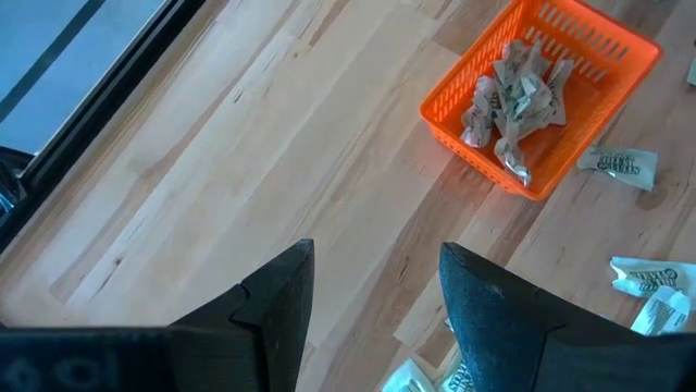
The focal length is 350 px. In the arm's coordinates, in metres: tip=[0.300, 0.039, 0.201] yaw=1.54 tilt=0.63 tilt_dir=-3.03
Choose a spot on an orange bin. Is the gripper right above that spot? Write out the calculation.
Orange bin: at (614, 54)
Going straight down, the gripper lands at: (387, 284)
Offset right in the picture: about 0.189 m
Offset up in the picture: about 0.176 m
Picture right, in the arm's axes = (cos(yaw), sin(yaw)) = (cos(1.54), sin(1.54)) = (0.031, 1.000)
Picture up, in the arm's axes = (-sin(yaw), cos(yaw)) = (-1.000, 0.031)
Move = offset right * picture right + offset up * picture up = 0.189 * (0.031, 1.000) + 0.176 * (-1.000, 0.031) = (-0.170, 0.194) m
Target = tip + move = (0.300, 0.039) + (-0.170, 0.194) = (0.130, 0.233) m
Distance to move = sqrt((-0.170)^2 + 0.194^2) = 0.258 m
Lined up (within 0.02 m)? 0.258 >= 0.02, so no
